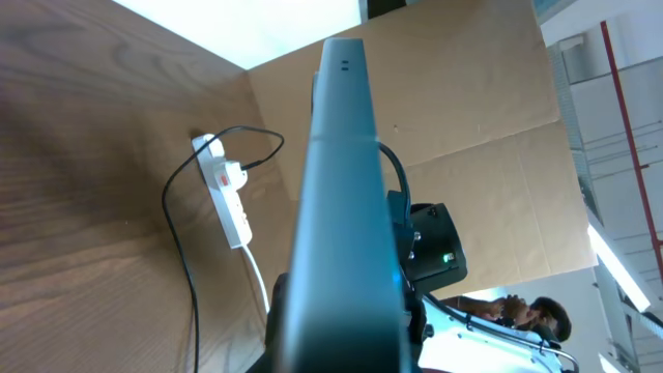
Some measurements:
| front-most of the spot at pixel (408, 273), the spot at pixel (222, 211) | spot at pixel (408, 273) |
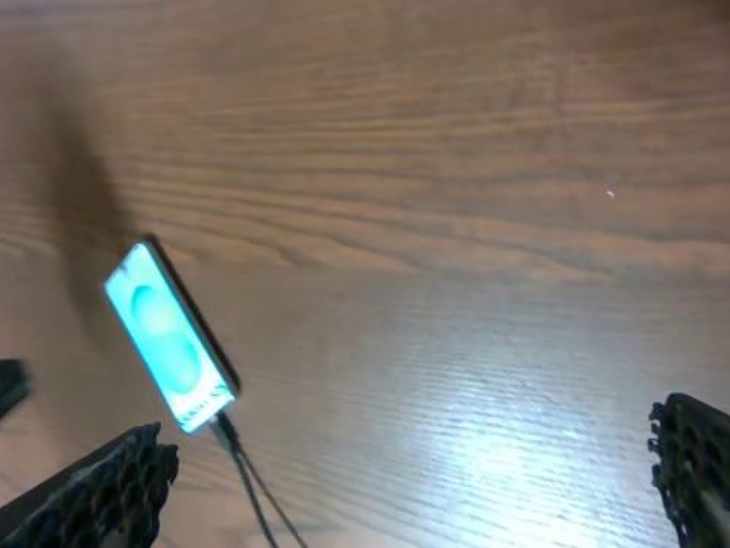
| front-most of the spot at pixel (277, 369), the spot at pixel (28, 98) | spot at pixel (277, 369) |
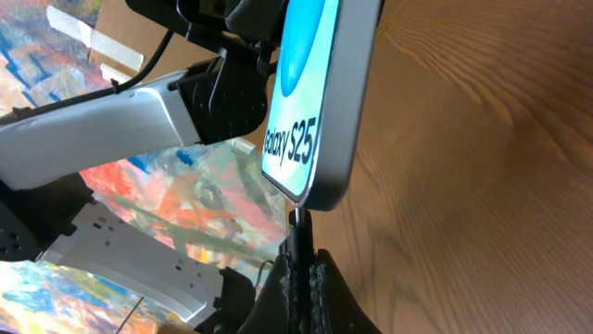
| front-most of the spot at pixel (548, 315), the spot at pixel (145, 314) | spot at pixel (548, 315) |
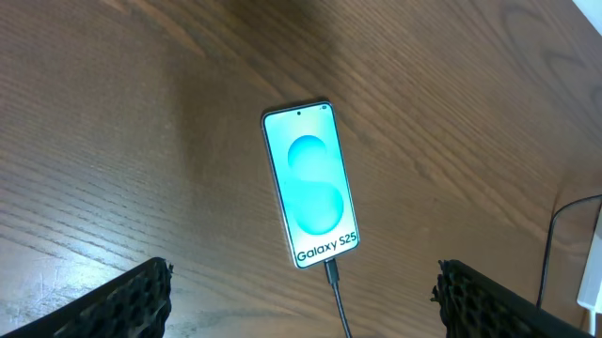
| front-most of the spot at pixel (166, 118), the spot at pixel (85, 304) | spot at pixel (85, 304) |
